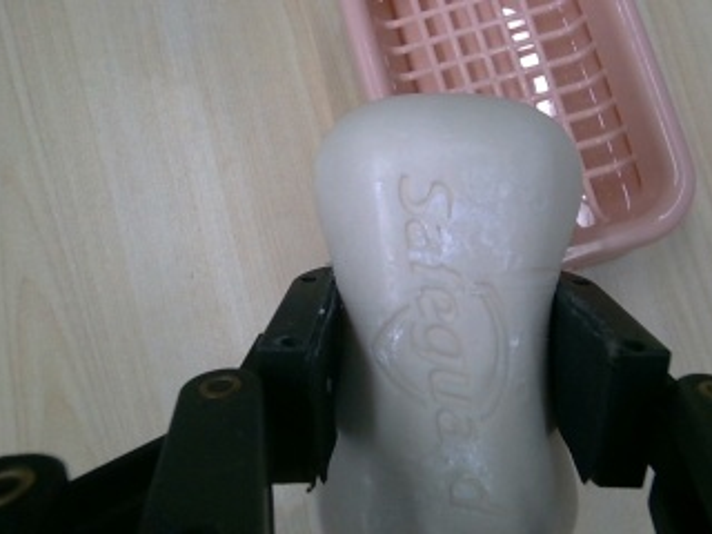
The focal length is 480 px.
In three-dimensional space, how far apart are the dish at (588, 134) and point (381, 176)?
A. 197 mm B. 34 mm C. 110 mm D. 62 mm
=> C
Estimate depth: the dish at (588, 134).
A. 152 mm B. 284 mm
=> A
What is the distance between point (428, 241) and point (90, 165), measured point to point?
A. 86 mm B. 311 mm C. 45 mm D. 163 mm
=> D
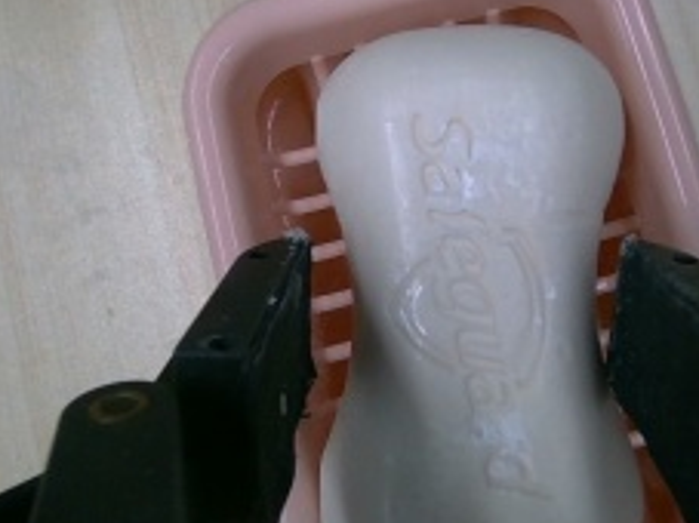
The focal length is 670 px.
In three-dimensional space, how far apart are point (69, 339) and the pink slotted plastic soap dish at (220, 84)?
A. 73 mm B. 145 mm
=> A
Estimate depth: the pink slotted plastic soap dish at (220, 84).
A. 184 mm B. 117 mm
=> B
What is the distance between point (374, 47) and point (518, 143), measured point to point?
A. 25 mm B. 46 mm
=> A
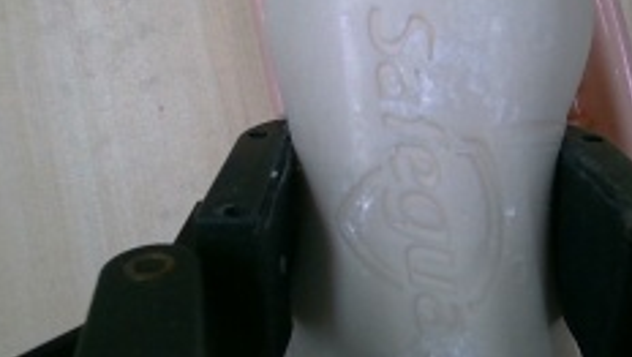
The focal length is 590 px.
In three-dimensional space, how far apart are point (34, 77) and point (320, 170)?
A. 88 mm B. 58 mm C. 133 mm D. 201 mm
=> C
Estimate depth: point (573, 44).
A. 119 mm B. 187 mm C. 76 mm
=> C
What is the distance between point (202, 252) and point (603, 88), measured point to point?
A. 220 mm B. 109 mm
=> B
